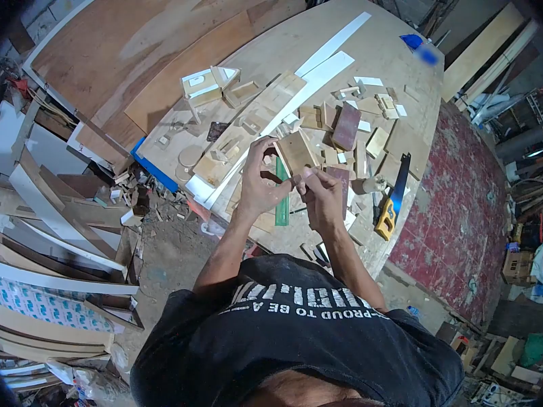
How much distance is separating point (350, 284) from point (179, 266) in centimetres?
134.8

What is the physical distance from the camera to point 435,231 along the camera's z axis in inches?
58.37

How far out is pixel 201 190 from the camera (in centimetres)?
71.4

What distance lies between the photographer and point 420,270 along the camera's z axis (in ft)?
4.644

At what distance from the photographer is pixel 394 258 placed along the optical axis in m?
1.394

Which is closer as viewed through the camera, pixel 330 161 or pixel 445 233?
pixel 330 161

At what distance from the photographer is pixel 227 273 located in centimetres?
38.7

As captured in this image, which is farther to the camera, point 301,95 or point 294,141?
point 301,95

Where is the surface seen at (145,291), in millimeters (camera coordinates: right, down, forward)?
(-995, 675, 1311)

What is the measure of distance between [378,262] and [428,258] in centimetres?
119.7

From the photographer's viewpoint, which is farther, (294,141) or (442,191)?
(442,191)

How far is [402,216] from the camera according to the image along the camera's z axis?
799mm

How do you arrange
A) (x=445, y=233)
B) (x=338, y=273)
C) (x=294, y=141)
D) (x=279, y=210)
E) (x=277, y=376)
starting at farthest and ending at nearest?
(x=445, y=233) > (x=279, y=210) > (x=338, y=273) > (x=294, y=141) > (x=277, y=376)

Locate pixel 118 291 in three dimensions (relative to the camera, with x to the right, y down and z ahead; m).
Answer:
(-1.234, 0.686, 1.224)

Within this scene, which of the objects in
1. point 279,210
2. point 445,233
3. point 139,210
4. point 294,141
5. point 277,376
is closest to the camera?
point 277,376

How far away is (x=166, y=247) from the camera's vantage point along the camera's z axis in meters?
1.408

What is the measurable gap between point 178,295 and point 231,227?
0.557ft

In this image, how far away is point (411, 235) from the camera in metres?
1.449

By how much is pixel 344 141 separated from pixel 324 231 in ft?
1.732

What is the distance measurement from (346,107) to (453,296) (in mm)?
2273

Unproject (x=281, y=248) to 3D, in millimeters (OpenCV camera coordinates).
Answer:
(34, 161, 734)

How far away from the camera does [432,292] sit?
1.411 metres

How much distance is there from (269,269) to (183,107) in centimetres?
74.2
